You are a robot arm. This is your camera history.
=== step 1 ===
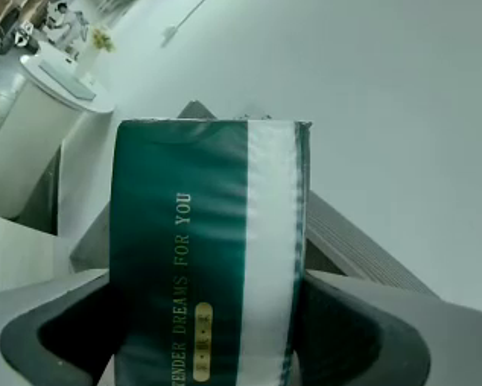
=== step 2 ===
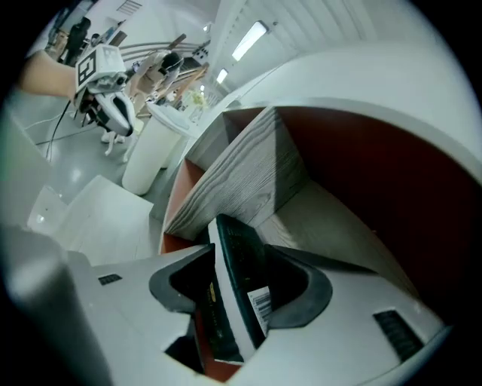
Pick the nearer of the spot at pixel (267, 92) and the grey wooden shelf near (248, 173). The grey wooden shelf near (248, 173)
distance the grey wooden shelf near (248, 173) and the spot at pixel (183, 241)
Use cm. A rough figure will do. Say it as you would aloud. Fourteen centimetres
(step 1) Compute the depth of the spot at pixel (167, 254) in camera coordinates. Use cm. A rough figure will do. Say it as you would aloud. Nine centimetres
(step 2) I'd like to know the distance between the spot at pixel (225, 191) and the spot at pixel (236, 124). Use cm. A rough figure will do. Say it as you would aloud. Thirty centimetres
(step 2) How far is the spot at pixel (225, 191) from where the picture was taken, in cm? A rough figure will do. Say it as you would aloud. Fourteen centimetres
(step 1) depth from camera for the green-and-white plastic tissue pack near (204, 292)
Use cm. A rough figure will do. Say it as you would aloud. Nine centimetres
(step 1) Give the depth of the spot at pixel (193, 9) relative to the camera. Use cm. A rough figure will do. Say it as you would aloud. One hundred twenty-one centimetres
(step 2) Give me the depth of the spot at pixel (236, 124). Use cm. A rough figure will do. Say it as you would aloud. Thirty-four centimetres
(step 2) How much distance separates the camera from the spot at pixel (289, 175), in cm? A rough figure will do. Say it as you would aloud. Sixteen centimetres
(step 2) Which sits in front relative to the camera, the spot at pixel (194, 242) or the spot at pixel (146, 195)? The spot at pixel (194, 242)
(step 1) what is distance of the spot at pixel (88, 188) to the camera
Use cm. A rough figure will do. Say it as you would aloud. One hundred one centimetres
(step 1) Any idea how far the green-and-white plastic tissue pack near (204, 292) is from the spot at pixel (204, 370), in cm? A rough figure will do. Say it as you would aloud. Four centimetres
